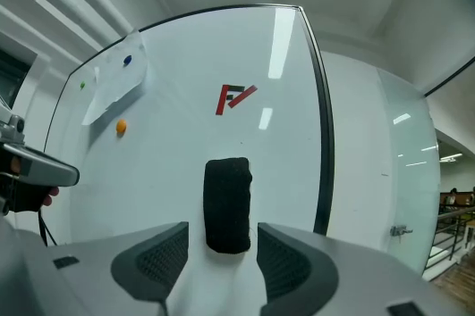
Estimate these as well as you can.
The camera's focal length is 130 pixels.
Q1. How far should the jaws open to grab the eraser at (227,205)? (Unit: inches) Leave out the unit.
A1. 2.2

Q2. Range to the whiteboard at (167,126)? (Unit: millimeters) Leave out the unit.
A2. 222

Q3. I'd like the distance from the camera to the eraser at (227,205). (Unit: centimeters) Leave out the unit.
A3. 15.0

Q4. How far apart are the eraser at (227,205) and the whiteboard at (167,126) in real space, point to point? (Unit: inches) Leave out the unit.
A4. 6.4

